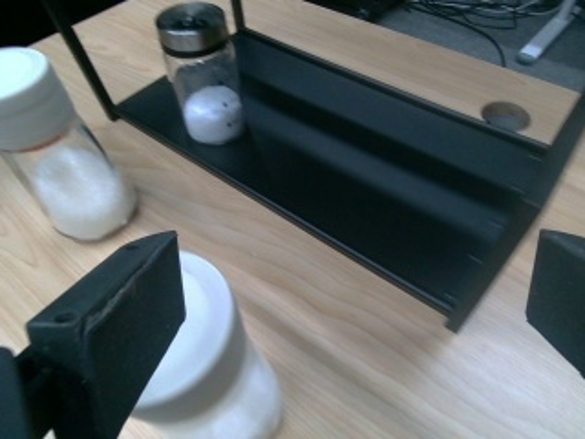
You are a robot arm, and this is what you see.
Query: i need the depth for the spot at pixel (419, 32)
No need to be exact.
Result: 187 centimetres
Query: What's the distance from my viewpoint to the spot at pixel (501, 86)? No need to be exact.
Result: 43 centimetres
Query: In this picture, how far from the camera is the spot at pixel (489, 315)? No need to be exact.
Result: 25 centimetres
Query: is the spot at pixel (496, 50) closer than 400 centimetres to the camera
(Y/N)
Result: Y
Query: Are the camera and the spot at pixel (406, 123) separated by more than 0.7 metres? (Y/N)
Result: N
